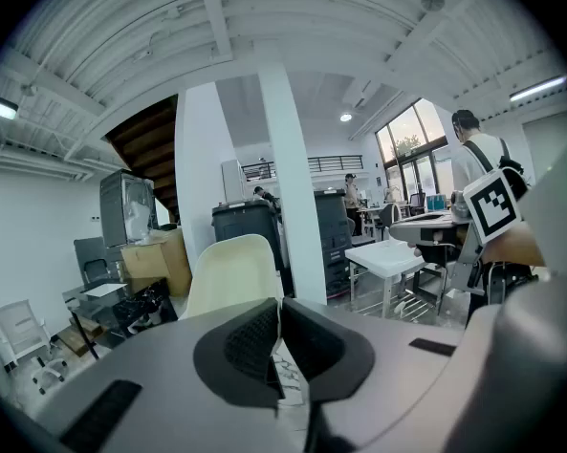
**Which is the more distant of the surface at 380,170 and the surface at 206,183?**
That would be the surface at 380,170.

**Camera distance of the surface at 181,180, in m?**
1.07 metres from the camera.

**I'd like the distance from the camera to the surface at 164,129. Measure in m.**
Its depth is about 1.47 metres.

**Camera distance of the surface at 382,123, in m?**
I'd say 4.74 metres.

